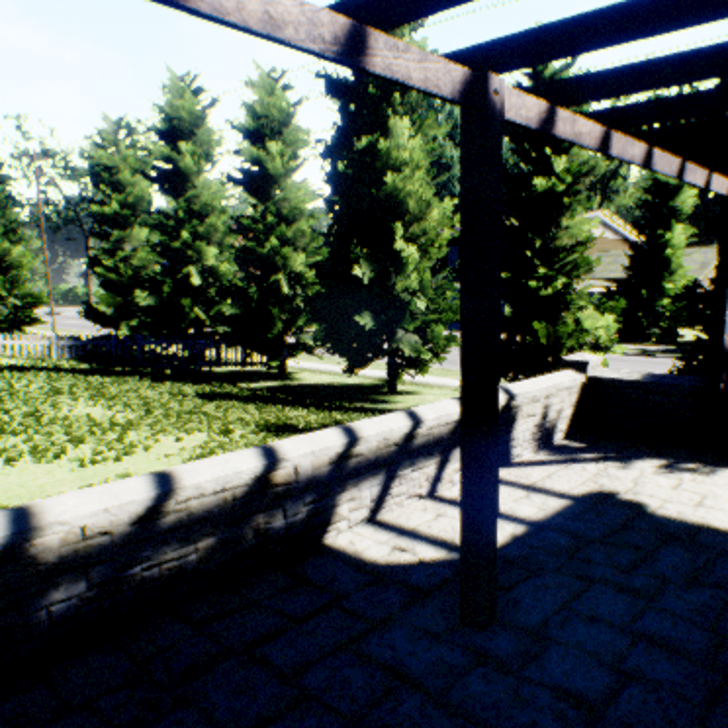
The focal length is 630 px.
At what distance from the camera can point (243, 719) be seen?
2927mm

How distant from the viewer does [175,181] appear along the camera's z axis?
26.2 meters

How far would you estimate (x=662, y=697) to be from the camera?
287cm

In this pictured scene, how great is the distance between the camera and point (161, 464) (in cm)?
837

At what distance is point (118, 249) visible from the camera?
1197 inches

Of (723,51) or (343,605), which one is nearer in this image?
(723,51)

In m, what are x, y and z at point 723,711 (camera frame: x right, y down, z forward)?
(1.71, 1.65, 2.75)

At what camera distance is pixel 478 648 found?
11.1 feet

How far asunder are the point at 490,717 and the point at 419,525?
237 cm

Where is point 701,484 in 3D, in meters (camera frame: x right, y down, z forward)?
(3.37, 1.21, 5.90)

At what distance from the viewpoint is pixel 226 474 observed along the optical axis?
166 inches

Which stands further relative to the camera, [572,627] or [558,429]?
[558,429]

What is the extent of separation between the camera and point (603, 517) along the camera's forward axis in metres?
5.16

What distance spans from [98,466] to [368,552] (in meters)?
4.87

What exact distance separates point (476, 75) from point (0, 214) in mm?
46640

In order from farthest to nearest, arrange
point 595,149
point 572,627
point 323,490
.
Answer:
point 323,490 > point 595,149 > point 572,627

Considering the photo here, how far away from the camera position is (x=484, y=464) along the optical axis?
3.40m

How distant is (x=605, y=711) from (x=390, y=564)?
193 centimetres

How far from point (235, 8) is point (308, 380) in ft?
67.9

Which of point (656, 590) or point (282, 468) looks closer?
point (656, 590)

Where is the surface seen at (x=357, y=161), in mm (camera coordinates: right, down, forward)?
(-112, -5531, 17700)

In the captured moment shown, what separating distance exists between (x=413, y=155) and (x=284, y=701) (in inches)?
628

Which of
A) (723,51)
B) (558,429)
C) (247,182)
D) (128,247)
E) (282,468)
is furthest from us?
(128,247)
